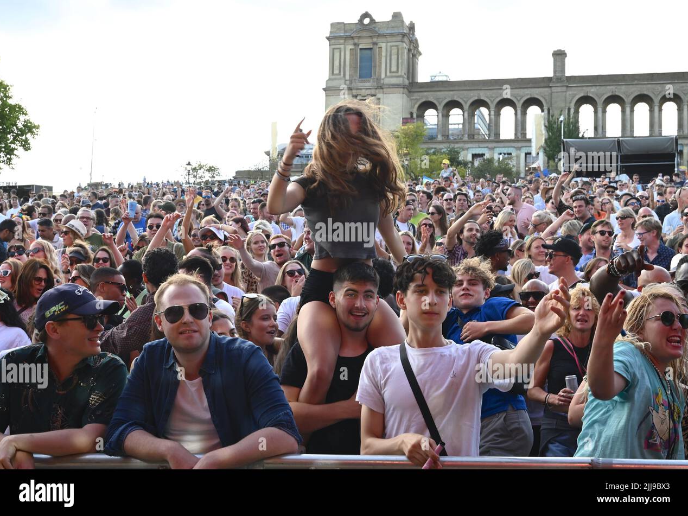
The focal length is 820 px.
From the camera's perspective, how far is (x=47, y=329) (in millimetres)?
4384

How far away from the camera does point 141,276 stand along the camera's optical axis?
314 inches

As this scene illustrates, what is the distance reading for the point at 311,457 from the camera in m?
3.65

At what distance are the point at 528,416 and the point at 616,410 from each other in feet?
5.21

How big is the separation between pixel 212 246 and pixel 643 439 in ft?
19.3

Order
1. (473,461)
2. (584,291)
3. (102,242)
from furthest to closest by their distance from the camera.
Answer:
(102,242) > (584,291) > (473,461)

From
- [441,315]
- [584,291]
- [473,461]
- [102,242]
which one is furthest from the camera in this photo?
[102,242]

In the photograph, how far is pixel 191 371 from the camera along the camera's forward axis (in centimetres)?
421

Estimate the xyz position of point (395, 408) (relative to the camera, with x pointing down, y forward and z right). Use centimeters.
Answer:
(77, 416, 26)

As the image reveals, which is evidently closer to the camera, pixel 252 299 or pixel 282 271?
pixel 252 299

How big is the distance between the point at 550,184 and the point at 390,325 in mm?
16047

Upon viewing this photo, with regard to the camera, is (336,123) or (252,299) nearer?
(336,123)

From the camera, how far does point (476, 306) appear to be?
5.69 m

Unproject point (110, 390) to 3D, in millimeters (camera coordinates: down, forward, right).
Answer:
(682, 4208, -1199)

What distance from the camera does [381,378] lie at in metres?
4.24

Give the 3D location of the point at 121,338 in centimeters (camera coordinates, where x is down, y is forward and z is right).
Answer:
(58, 586, -159)

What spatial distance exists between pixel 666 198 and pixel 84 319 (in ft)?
48.2

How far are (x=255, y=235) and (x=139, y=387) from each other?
5804 mm

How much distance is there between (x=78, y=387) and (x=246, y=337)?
2.19m

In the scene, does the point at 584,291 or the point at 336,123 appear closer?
the point at 336,123

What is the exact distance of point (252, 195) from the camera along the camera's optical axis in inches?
1032

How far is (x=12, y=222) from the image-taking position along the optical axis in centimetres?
1221

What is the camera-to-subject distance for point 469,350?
13.9 ft
